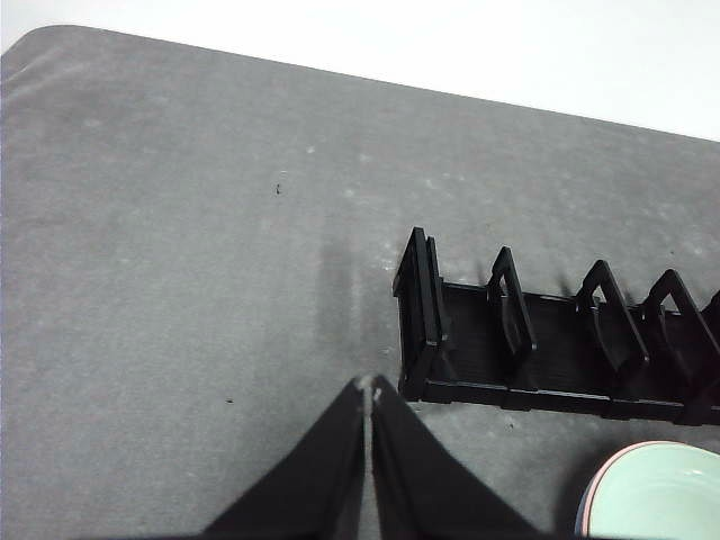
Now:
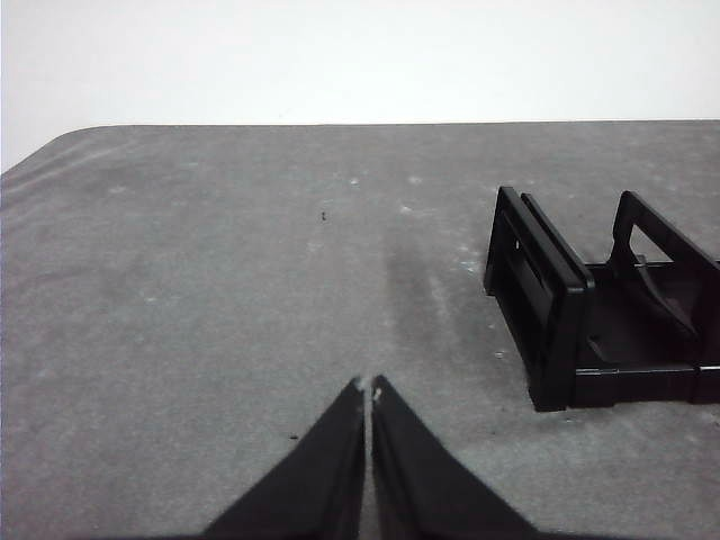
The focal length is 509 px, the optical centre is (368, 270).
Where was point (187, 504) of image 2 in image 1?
[153, 442]
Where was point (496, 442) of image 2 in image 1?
hidden
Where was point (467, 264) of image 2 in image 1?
[385, 263]
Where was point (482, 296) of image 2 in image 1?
[388, 296]
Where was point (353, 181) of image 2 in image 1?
[310, 150]
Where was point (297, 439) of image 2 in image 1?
[232, 402]
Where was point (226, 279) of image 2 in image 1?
[189, 248]
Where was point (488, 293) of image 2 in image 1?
[394, 294]
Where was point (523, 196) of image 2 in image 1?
[428, 240]
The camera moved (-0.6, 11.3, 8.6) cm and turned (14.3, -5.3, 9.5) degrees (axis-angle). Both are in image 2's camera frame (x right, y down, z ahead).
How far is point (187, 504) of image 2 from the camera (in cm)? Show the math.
In image 1: (153, 442)
Lens distortion: small
With the camera's turn undone = (153, 442) rotated by (-14.3, 5.3, -9.5) degrees = (227, 625)
Disparity in y = 625 - 504 = 121 px
Pixels from centre = 625 - 270 = 355 px
Depth = (focal length * move down - pixels from centre * move ahead) / disparity = (509 * 11.3 - 355 * 8.6) / 121 = (5751.7 - 3053) / 121 = 2698.7 / 121 = 22.3 cm
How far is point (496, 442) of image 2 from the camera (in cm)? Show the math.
In image 1: hidden, so can't triangulate
Depth by eye ≈ 25.2 cm
